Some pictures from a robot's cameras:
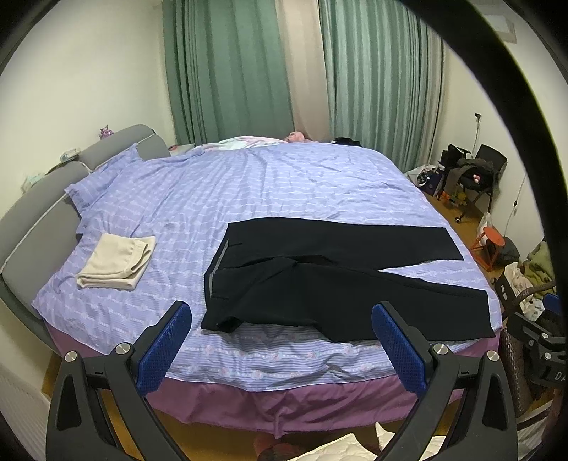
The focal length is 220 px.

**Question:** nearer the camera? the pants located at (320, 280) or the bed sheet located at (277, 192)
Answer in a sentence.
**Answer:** The pants are the nearer one.

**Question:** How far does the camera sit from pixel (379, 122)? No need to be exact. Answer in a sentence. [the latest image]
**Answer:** The camera is 214 cm from pixel (379, 122).

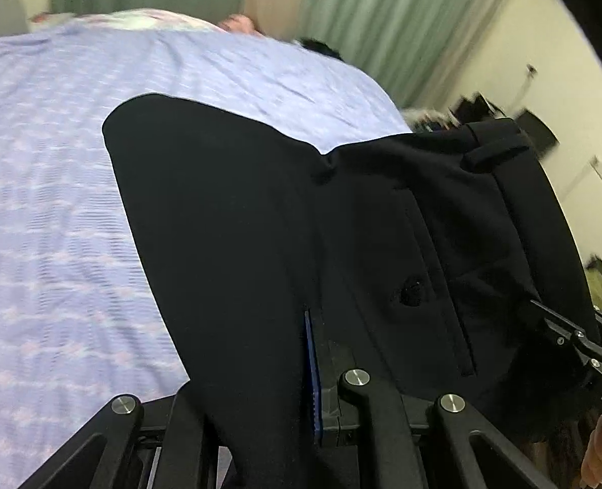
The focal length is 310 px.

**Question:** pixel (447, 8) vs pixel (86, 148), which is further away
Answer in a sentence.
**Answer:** Pixel (447, 8) is deeper.

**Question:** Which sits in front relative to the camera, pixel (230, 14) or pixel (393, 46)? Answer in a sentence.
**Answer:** Pixel (230, 14) is closer to the camera.

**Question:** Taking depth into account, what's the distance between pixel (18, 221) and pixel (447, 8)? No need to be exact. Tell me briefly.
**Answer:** Somewhere around 277 cm.

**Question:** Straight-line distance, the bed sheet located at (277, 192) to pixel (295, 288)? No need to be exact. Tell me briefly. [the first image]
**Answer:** approx 56 cm

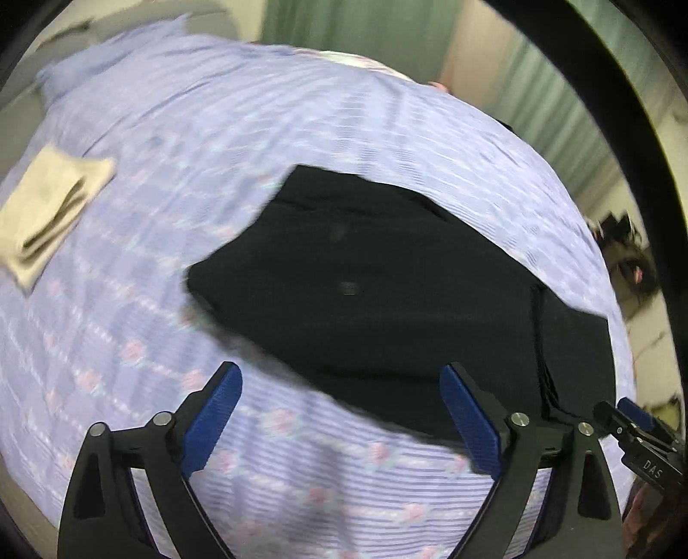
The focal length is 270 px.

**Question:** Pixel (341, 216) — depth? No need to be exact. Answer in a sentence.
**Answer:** I'd say 33 cm.

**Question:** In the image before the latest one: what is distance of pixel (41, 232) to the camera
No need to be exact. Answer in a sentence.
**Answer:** It's about 43 cm away.

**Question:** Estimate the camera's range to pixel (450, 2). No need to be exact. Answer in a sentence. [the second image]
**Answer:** That's 164 cm.

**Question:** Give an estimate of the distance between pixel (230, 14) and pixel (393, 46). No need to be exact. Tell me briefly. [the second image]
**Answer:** Approximately 126 cm.

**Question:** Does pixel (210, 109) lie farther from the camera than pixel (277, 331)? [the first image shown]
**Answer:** yes

